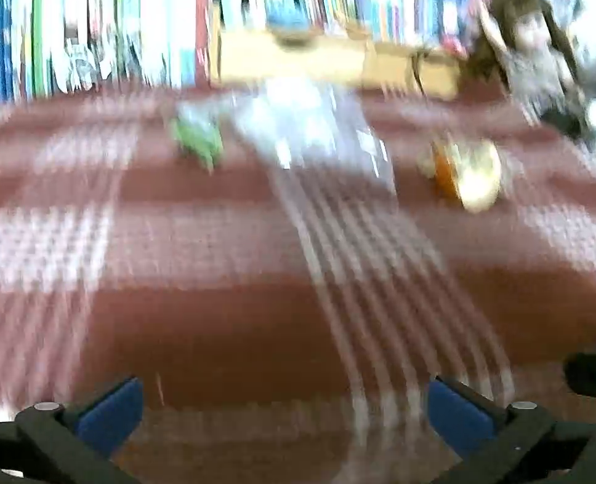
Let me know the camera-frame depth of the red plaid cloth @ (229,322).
217 millimetres
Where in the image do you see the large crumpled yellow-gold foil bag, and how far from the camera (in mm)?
Large crumpled yellow-gold foil bag not visible
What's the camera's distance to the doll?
619 millimetres
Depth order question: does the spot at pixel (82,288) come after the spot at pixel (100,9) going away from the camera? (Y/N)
N
